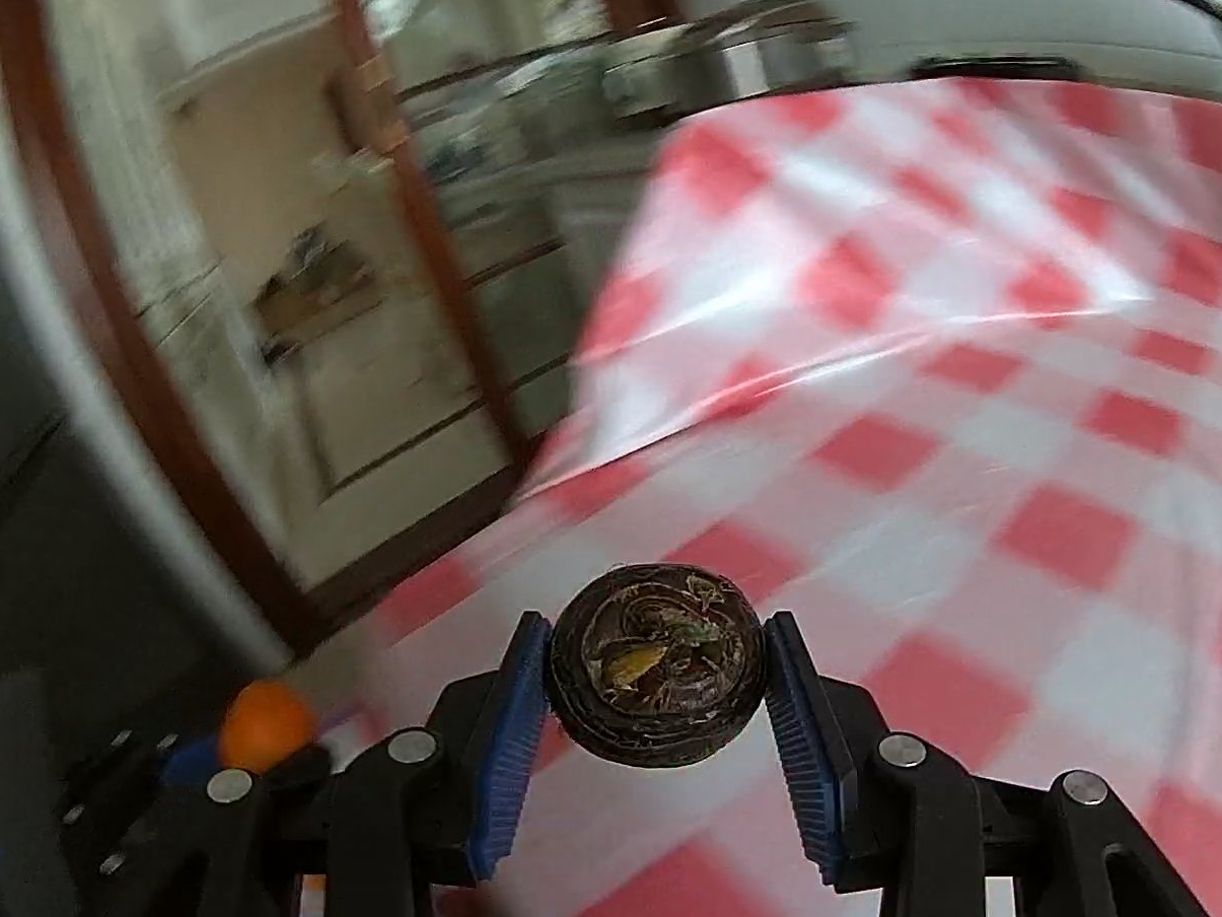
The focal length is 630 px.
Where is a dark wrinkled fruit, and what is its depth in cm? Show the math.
Location: (655, 675)
Edges: (549, 666), (763, 666)
Size in the image = 763 - 549 = 214 px
Physical size ~ 3.8 cm
Depth = focal length * physical size / size in the image = 630 * 3.8 / 214 = 11.2 cm
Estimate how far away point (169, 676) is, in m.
1.193
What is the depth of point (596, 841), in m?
0.184
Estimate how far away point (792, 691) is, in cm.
9.2
